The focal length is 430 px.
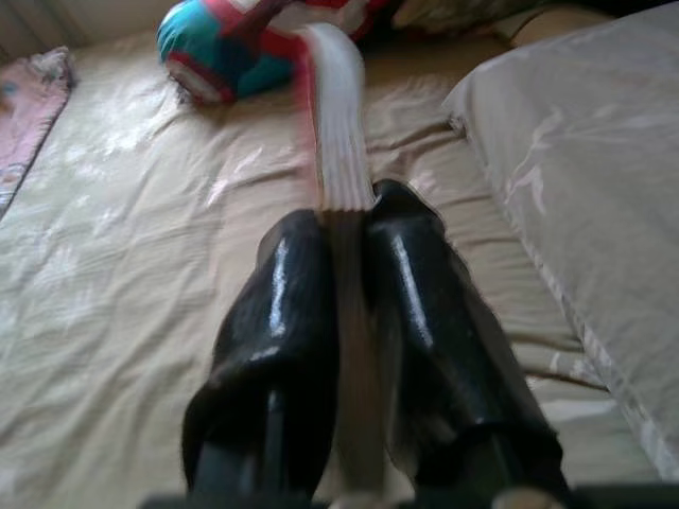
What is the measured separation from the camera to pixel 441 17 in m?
0.81

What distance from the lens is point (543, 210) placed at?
0.44m

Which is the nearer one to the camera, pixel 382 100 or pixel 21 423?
pixel 21 423

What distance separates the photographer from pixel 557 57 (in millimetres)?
558

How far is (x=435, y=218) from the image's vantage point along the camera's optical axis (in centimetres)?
7.5

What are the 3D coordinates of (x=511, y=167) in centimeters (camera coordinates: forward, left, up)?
(49.7, -21.0, 9.9)

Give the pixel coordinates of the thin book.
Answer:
(336, 159)

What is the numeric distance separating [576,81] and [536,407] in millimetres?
569

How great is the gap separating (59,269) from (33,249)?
9.1 cm

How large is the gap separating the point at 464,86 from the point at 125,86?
84.2 cm

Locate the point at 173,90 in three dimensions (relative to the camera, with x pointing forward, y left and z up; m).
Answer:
(0.978, 0.376, 0.372)

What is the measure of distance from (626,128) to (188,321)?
1.783 feet

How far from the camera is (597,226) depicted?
1.248ft

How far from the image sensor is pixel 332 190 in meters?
0.08

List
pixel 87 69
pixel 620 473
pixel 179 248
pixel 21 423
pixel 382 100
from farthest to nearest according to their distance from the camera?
pixel 87 69 > pixel 382 100 > pixel 179 248 > pixel 21 423 > pixel 620 473

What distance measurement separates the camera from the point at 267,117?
818 millimetres

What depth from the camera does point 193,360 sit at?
1.586 ft

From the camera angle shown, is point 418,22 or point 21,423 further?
point 418,22
